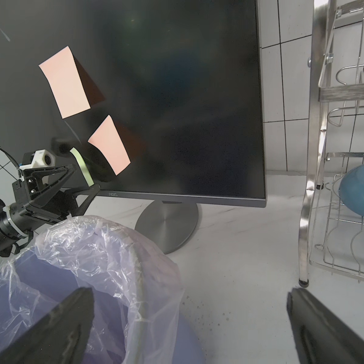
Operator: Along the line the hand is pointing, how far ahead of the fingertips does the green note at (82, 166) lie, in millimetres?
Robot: 325 mm
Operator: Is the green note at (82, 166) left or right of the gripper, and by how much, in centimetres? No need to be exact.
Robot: left: 23 cm
